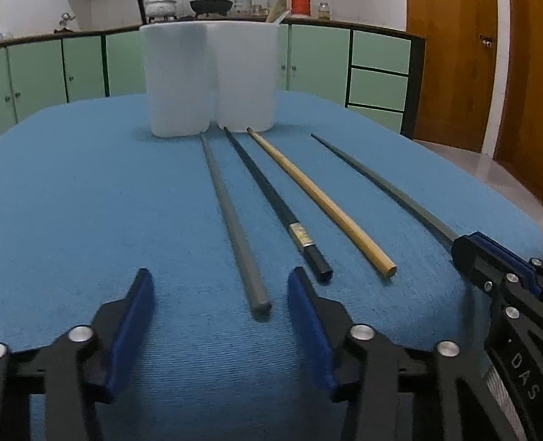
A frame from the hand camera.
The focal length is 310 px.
(1) What's the camera depth reading for the wooden chopstick at x=321, y=200? I need it in inches. No need to be exact.
Solution: 8
(2) What's the camera depth reading for the holders at x=211, y=75? I need it in inches. No need to be exact.
Solution: 11
(3) What's the camera depth reading for the grey chopstick at x=236, y=225? I need it in inches. No need to be exact.
Solution: 7
